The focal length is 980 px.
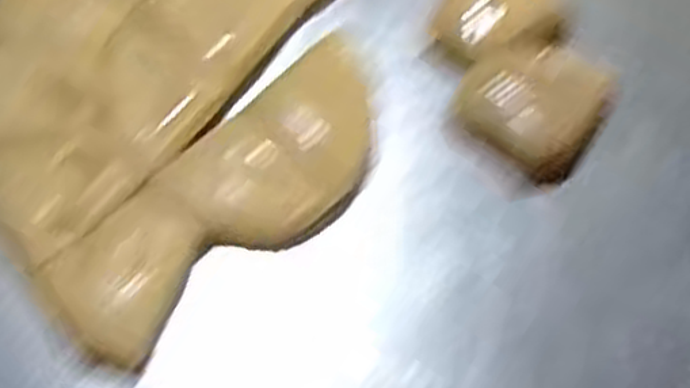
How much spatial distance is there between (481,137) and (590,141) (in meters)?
0.045

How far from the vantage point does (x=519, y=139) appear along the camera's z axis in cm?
40.5

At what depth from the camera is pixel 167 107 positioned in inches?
15.87

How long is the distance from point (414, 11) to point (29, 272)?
19.7 centimetres

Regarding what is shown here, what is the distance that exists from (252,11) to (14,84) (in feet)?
0.351

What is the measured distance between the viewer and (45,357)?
1.221ft

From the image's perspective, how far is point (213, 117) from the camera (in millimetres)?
407

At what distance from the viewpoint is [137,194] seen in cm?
38.8

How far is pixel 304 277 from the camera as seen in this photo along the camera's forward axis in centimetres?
38.8

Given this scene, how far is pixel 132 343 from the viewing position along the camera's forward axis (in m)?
0.372

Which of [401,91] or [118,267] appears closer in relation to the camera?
[118,267]

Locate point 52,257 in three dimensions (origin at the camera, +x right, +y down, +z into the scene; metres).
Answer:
(-0.114, 0.024, 0.378)

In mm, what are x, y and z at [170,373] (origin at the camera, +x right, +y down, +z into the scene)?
(-66, 68, 371)

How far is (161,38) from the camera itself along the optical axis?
1.366 ft

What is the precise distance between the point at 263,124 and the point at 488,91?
0.094m

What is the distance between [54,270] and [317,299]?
0.102 metres

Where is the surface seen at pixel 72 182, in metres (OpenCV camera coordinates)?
(-0.109, -0.005, 0.387)

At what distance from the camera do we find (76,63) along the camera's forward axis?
0.407 metres

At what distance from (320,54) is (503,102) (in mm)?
81
